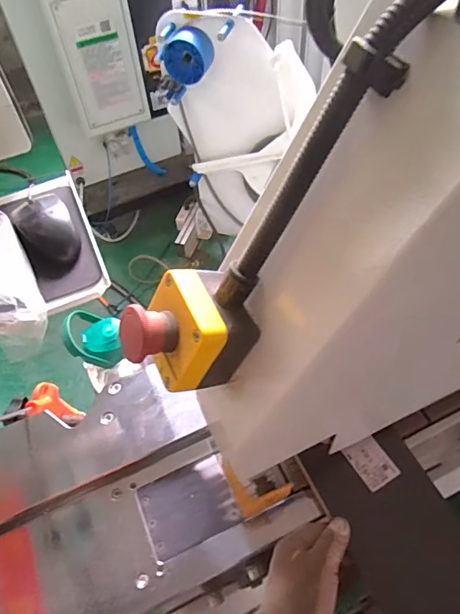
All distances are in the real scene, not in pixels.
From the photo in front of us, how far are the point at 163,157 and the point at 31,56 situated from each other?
0.64m

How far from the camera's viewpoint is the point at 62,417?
2.077 feet

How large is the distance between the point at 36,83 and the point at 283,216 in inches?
69.99

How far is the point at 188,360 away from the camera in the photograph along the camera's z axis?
0.993 ft

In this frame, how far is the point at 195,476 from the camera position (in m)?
0.52

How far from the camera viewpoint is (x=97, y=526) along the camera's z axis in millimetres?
499

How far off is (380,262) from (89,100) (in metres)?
1.64

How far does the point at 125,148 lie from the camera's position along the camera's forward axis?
6.307ft

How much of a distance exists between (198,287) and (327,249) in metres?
0.10

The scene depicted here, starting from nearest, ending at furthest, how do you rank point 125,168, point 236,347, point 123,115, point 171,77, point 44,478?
1. point 236,347
2. point 44,478
3. point 171,77
4. point 123,115
5. point 125,168

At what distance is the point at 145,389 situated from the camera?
0.56 m

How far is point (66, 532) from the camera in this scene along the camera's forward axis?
495 mm

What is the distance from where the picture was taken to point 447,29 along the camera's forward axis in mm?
212

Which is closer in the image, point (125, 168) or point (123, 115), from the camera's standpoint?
point (123, 115)

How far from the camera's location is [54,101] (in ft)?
5.69

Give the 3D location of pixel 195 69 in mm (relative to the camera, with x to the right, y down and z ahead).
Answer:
(-102, -698, 1331)

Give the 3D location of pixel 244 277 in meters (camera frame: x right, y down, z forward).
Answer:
(0.010, -0.019, 0.304)

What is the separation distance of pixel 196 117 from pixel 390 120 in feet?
4.75

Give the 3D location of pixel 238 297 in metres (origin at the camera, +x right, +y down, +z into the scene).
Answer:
(0.006, -0.007, 0.320)

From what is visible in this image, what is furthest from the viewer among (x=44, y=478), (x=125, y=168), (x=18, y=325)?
(x=125, y=168)

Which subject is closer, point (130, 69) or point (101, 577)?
point (101, 577)

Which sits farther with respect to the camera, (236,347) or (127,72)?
(127,72)

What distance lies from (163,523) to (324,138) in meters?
0.43
